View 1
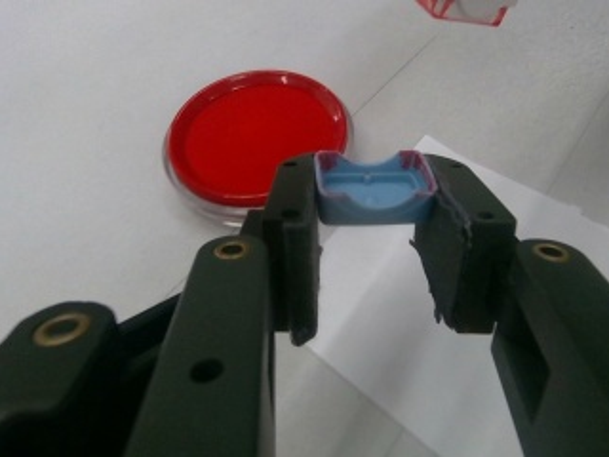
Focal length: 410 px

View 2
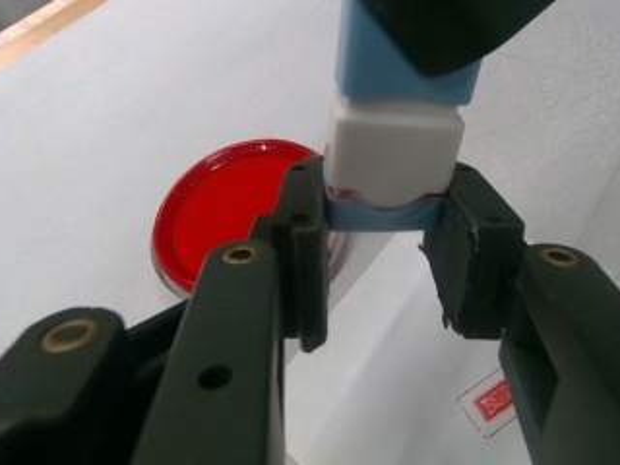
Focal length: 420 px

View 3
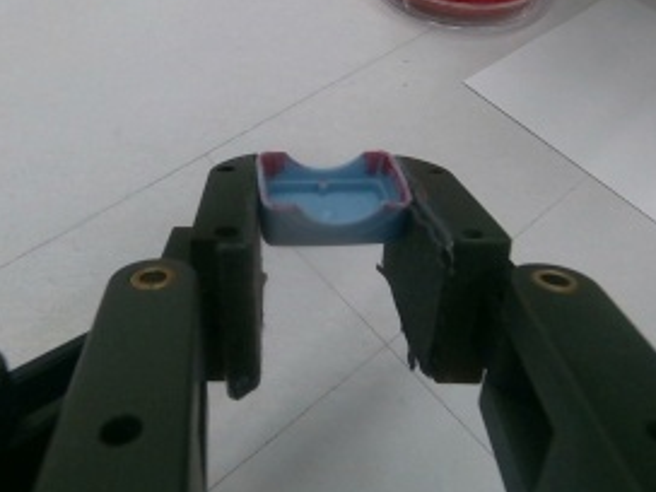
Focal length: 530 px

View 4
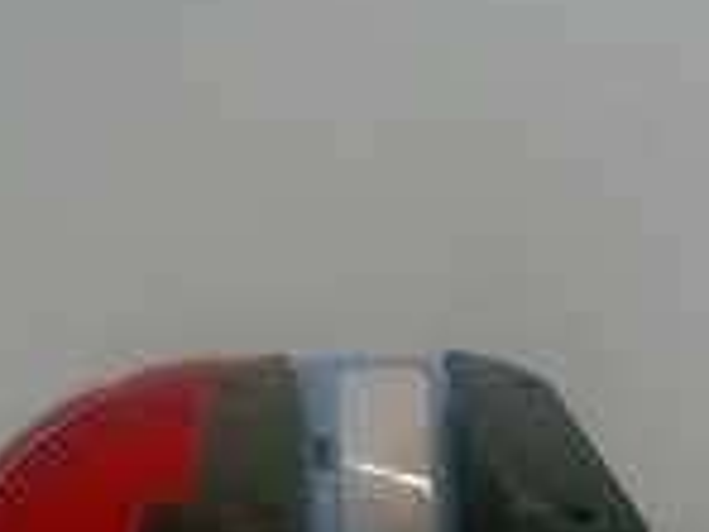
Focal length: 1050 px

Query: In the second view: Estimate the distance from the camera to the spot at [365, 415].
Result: 5.1 in
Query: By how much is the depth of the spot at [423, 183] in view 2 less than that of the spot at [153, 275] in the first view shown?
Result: 2.8 in
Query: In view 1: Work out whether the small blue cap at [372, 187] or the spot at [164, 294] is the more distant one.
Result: the spot at [164, 294]
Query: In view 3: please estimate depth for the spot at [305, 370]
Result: 5.7 in
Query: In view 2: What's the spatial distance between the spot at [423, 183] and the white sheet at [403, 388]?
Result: 2.9 in
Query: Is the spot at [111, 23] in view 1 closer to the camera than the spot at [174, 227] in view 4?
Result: nope
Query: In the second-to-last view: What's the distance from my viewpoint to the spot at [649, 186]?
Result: 7.4 in
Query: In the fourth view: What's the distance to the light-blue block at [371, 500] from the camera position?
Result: 3.5 in
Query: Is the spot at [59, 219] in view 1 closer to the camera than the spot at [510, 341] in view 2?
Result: nope
